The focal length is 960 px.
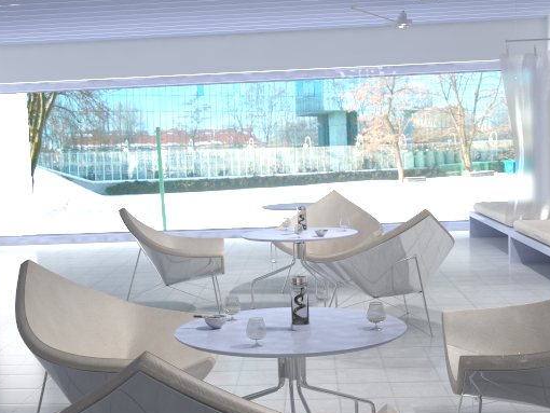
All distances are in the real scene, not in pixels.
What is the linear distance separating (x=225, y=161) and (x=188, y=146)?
568mm

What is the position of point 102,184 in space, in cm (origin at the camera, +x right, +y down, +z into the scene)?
(-242, -30, 1340)

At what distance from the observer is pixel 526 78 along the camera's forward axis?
8.56m

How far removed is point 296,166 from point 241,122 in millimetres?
976

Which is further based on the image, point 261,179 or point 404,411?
point 261,179

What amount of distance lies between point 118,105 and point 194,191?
1.61 metres

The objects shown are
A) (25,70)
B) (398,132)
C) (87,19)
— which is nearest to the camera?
(87,19)

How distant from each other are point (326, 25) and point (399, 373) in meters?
6.81

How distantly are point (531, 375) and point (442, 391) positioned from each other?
1.36 metres

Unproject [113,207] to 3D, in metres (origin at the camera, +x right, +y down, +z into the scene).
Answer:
(-2.28, 0.02, 13.41)

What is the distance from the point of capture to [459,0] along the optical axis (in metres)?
9.56

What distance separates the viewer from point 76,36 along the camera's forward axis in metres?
11.1

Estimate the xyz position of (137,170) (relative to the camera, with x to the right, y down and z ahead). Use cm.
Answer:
(-193, -50, 1336)

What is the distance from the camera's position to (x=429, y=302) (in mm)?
6836

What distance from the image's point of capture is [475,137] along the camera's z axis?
13175mm

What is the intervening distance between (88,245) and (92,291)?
25.0ft

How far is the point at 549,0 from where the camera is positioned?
9873 millimetres

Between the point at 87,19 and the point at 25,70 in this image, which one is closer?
the point at 87,19

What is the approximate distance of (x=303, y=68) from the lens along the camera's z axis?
11418mm

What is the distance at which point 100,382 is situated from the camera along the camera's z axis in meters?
3.34

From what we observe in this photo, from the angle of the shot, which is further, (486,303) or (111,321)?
(486,303)

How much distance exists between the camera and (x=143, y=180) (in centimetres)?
1337

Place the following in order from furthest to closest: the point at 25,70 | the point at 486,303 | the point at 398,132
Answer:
the point at 398,132 → the point at 25,70 → the point at 486,303
